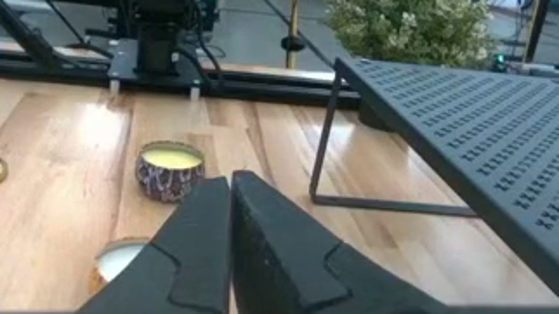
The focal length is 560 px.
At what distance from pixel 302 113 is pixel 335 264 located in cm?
69.4

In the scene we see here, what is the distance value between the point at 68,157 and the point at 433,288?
0.336m

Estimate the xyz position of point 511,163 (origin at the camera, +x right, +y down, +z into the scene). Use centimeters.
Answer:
(12.2, 0.2, 33.0)

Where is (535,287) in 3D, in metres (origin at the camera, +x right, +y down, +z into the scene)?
(0.194, 0.098, 0.489)

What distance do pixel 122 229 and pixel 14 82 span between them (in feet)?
1.198

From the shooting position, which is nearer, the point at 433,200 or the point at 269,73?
the point at 433,200

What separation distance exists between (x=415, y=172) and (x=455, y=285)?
196 millimetres

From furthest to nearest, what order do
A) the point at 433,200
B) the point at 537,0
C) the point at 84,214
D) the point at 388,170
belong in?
the point at 537,0 → the point at 388,170 → the point at 433,200 → the point at 84,214

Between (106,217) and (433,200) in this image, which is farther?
(433,200)

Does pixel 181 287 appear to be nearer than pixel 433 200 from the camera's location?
Yes

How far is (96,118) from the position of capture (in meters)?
0.622

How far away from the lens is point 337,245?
7.7 cm

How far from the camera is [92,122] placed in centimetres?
61.6

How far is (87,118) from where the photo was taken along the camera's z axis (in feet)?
2.028

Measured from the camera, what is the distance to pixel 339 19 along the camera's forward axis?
0.705 metres

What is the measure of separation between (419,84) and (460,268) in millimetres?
150

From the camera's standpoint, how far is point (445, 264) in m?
0.486

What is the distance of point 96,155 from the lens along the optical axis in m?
0.541

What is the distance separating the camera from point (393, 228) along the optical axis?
0.525 m

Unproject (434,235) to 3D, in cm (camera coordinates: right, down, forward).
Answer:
(13.0, 6.5, 52.7)

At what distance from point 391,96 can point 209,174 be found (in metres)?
0.210

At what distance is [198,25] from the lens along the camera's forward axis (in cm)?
75.0

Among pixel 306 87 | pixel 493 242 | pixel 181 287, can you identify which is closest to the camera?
pixel 181 287
